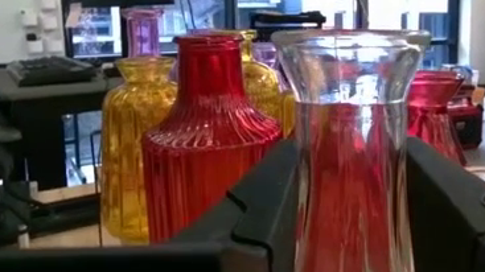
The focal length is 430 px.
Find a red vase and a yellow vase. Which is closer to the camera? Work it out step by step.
Red vase: pixel (212, 139), depth ≈ 16.5 cm
Yellow vase: pixel (138, 102), depth ≈ 25.7 cm
Compare the depths: 16.5 < 25.7
Closer to the camera: red vase
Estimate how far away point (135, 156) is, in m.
0.261
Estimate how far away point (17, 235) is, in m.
0.548
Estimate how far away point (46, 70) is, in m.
1.026
